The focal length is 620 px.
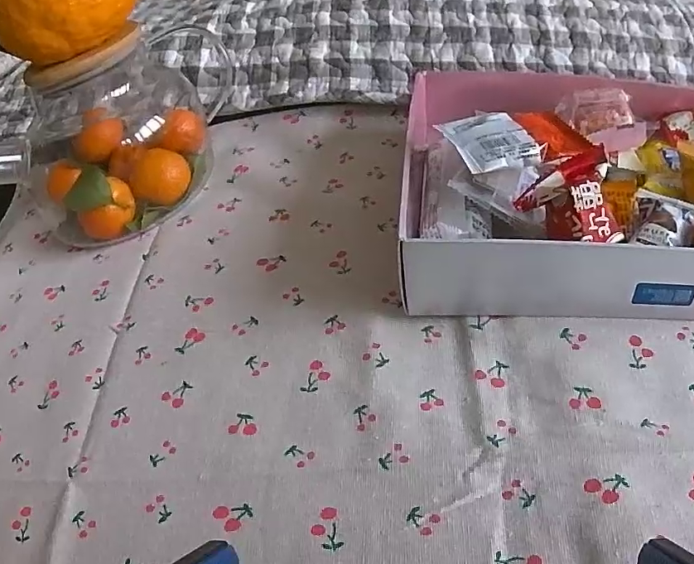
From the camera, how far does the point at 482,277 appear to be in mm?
272

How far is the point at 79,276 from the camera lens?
37.8cm

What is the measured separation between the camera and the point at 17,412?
0.297m

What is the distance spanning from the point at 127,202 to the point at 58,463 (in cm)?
18.2

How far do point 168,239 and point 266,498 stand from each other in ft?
0.671

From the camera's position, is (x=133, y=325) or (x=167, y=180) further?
(x=167, y=180)

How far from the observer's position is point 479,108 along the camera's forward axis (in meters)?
0.413

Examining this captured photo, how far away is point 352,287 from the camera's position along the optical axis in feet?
1.059

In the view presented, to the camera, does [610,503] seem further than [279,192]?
No

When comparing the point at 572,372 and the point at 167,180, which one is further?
the point at 167,180

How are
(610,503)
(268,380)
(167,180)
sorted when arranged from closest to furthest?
(610,503) → (268,380) → (167,180)

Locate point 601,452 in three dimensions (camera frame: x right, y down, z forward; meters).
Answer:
(0.101, 0.066, 0.224)

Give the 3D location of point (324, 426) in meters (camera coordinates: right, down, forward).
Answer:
(-0.010, 0.061, 0.260)

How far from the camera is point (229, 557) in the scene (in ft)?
0.411

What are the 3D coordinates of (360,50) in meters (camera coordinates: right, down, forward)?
(0.006, -0.176, 0.444)

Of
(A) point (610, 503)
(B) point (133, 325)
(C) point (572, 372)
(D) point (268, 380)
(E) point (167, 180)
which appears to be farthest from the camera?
(E) point (167, 180)

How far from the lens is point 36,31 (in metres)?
0.309

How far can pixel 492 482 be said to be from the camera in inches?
8.89

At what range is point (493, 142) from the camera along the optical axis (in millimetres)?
302

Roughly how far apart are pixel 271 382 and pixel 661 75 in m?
0.363

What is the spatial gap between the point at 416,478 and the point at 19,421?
21.5cm

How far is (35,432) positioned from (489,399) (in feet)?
0.749

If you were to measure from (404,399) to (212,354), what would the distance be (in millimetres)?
102
